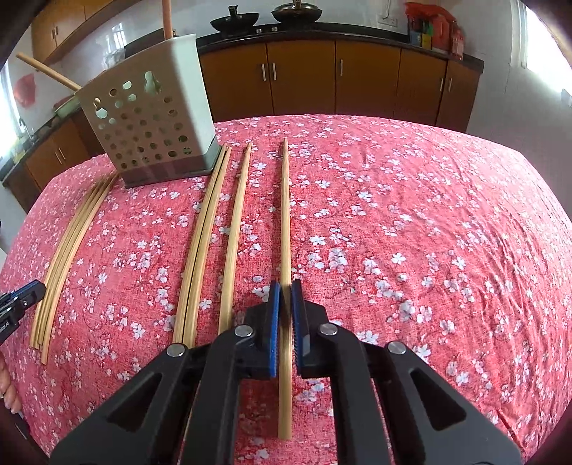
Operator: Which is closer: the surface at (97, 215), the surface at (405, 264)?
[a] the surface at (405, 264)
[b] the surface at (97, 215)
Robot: [a]
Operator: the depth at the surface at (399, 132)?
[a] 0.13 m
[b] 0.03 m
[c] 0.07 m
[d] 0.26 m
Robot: [d]
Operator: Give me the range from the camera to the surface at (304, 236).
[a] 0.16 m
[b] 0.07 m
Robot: [a]
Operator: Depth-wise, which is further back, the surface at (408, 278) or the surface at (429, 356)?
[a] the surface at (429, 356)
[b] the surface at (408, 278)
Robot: [b]
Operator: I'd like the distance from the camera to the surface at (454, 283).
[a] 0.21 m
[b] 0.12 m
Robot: [b]
